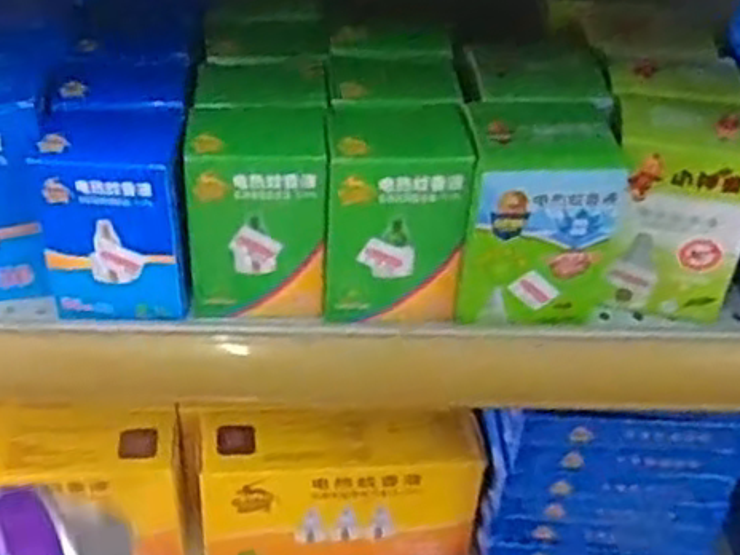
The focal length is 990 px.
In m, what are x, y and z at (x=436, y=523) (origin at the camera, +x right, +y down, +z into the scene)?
(0.042, 0.160, 0.660)

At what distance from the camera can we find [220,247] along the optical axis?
1.574 feet

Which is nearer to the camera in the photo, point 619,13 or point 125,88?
point 125,88

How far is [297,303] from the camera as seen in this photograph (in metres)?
0.503

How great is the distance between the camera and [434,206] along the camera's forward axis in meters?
0.467

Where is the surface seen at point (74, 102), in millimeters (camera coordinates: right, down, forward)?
(-146, -86, 472)

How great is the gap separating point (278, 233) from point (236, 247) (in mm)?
22

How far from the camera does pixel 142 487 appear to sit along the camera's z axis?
24.27 inches

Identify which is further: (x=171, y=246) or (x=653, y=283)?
(x=653, y=283)

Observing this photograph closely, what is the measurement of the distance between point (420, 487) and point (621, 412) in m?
0.142

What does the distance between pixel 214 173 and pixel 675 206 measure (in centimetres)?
22.0

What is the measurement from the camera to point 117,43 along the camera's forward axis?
1.691 feet

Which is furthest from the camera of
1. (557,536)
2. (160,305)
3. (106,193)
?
(557,536)

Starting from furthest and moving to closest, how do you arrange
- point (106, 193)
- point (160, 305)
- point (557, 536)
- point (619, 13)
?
point (557, 536), point (619, 13), point (160, 305), point (106, 193)

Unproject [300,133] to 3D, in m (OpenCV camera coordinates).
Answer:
(-0.033, -0.068, 0.460)

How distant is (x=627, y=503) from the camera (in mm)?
630

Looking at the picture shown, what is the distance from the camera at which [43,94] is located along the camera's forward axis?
47.3 centimetres

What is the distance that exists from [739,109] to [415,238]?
166mm

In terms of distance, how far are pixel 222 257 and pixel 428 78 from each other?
0.140 metres

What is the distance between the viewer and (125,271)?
0.475 metres

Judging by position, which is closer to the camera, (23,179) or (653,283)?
(23,179)

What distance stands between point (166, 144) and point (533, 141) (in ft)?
0.553

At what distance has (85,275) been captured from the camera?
48.1cm
